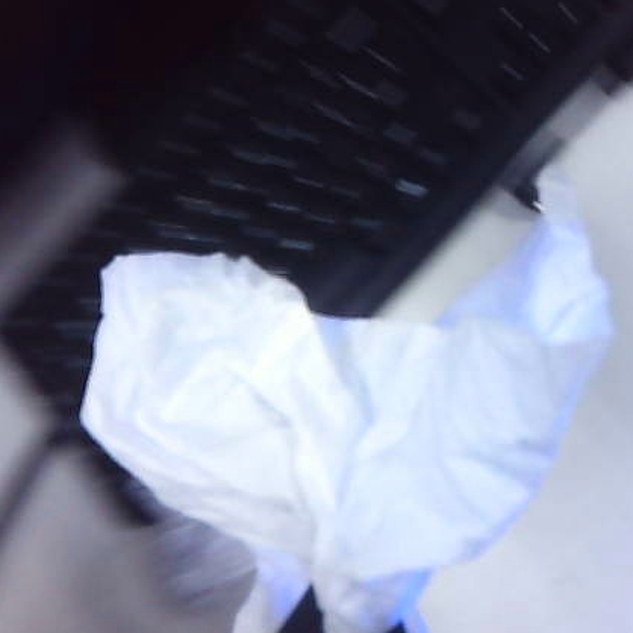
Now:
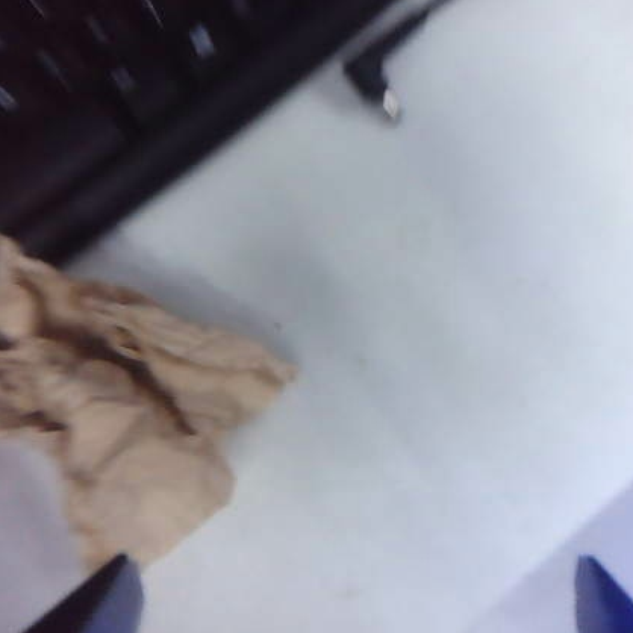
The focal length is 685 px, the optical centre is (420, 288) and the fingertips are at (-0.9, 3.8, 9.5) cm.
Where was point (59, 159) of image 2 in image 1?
[330, 278]
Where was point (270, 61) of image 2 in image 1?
[454, 192]
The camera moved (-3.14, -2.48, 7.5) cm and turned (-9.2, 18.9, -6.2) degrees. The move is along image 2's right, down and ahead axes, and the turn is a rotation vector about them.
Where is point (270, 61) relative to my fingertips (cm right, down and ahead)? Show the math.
In image 1: (454, 192)
Lens distortion: small
Corrected for the turn = (454, 192) rotated by (9.2, -18.9, 6.2) degrees = (237, 61)
Shift in x = 237 - 270 = -33 px
Pixels from centre = 237 - 420 = -183 px
Depth = (focal length × move right - pixels from centre × move ahead) / shift = (685 × (-3.14) - (-183) × 7.5) / (-33) = (-2150.9 - (-1372.5)) / (-33) = -778.4 / (-33) = 23.6 cm
Right of the camera = (x - centre x) × depth / focal length = (270 - 420) × 23.6 / 685 = -5.2 cm
Down from the camera = (y - centre y) × depth / focal length = (61 - 288) × 23.6 / 685 = -7.8 cm
Offset = (right, down, depth) - fingertips = (-5.2, -7.8, 23.6) - (-0.9, 3.8, 9.5) = (-4.3, -11.6, 14.1) cm
Would the fingertips close on that exact spot? no
